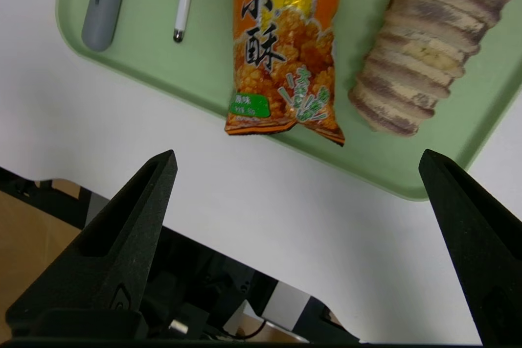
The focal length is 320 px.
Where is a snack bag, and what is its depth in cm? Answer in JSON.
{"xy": [283, 96], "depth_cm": 22.4}
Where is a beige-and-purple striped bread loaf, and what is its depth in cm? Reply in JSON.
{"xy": [435, 26], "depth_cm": 20.0}
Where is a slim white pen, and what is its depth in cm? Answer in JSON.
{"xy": [176, 31], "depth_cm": 27.0}
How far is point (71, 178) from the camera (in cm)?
35.5
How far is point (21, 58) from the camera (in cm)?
32.2
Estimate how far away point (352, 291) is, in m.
0.320
